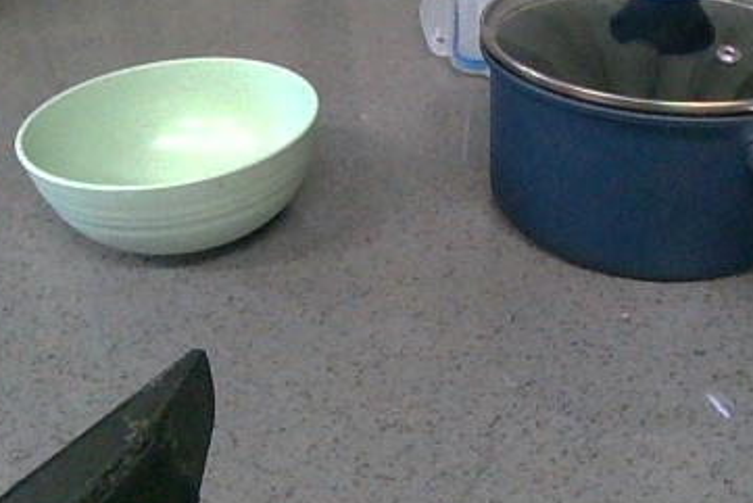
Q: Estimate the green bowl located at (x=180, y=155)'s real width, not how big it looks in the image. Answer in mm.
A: Roughly 126 millimeters.
